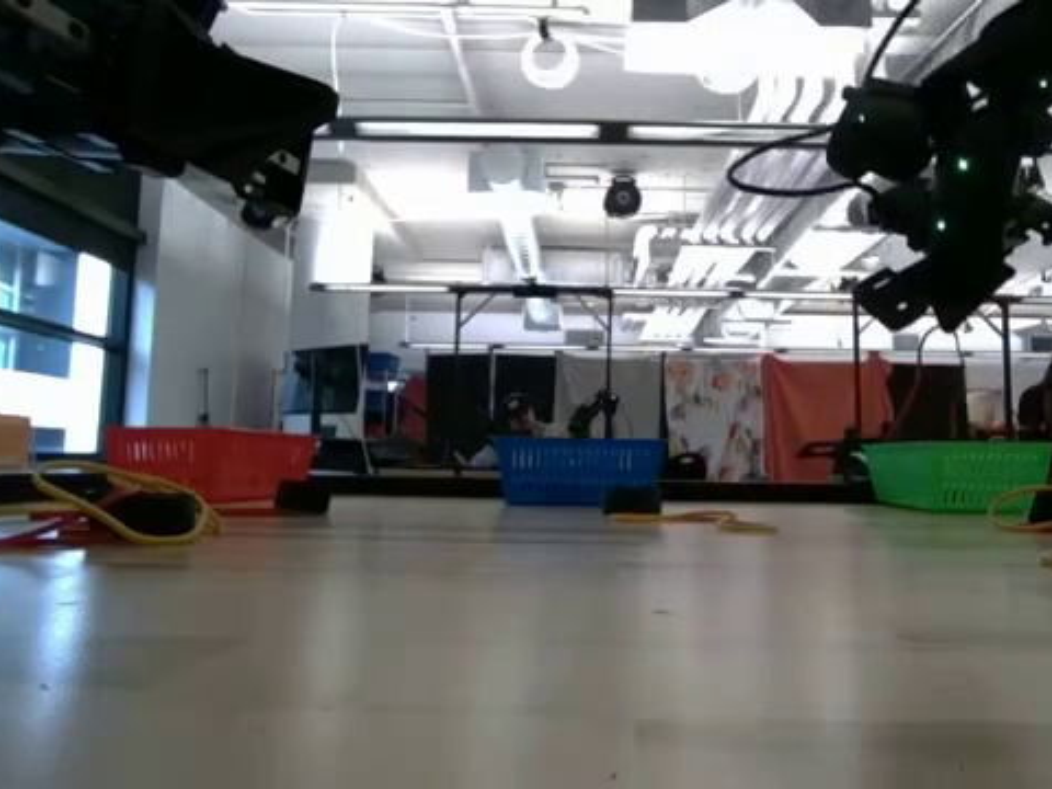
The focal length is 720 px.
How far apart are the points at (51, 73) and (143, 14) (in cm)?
4.1
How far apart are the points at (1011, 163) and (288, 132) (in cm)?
46.8
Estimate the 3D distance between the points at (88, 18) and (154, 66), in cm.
3.8
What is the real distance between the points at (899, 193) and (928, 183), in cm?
2.4
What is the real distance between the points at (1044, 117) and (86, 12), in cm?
54.6
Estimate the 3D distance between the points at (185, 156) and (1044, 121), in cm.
52.0
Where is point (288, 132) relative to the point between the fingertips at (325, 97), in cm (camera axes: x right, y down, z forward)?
-2.0, 1.1, 1.0
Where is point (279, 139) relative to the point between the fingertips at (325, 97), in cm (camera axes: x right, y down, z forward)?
-2.5, 1.2, 1.4
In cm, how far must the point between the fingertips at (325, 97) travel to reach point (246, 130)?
3.6
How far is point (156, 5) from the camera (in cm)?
28.7
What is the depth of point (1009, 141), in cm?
48.1
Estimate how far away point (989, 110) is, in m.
0.498
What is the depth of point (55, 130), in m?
0.315
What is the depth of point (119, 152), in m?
0.320
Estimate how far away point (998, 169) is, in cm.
49.9
